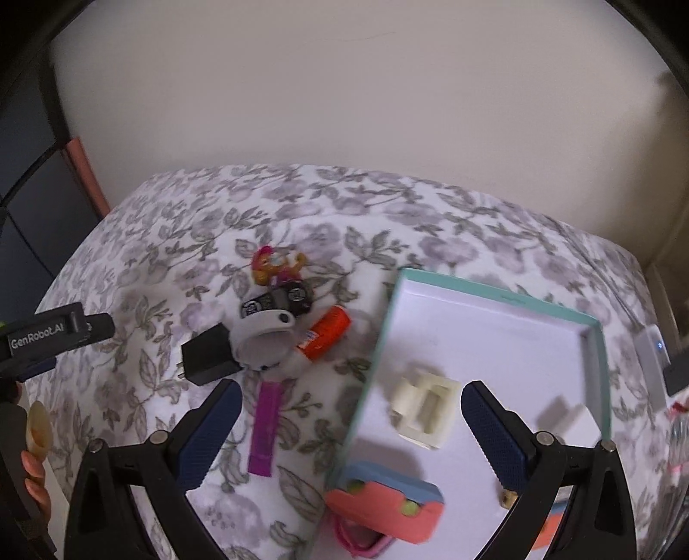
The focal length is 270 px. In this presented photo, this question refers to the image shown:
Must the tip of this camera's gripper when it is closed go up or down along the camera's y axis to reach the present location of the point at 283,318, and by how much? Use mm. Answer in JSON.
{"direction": "up", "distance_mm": 24}

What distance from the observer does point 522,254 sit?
11.20 inches

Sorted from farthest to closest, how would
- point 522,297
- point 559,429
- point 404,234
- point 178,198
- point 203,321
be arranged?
1. point 178,198
2. point 404,234
3. point 203,321
4. point 522,297
5. point 559,429

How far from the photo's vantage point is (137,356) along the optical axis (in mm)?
237

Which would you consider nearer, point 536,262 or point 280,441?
point 280,441

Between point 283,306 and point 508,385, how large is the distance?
21.0cm

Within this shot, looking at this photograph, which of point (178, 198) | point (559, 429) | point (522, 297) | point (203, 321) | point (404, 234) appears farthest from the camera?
point (178, 198)

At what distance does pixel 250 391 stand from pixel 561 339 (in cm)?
31.3

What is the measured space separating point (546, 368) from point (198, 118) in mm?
782

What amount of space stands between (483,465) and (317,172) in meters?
0.47

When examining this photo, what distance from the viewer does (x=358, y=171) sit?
0.42m

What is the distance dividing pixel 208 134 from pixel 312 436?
659mm

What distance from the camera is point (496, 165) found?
1.094ft

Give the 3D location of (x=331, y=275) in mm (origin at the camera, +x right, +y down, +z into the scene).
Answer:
(-20, -30, 284)

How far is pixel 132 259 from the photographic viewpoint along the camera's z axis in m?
0.35

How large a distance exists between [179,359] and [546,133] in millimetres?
574

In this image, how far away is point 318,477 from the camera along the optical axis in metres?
0.17

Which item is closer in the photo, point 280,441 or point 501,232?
point 280,441

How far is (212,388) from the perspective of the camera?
216 mm

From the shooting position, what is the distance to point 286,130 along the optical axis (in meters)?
0.42

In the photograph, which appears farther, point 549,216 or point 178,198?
point 178,198

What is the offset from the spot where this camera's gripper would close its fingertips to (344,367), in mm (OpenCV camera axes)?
(-5, 18, 94)

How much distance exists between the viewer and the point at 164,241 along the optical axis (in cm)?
36.3

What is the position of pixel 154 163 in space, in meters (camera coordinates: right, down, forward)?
(-0.629, -0.450, 0.593)

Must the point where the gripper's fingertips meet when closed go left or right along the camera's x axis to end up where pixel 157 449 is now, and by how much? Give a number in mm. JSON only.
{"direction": "left", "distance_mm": 58}

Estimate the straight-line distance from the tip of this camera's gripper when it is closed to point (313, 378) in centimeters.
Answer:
9.9

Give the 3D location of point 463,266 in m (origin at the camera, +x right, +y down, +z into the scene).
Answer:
(0.128, -0.041, 0.277)
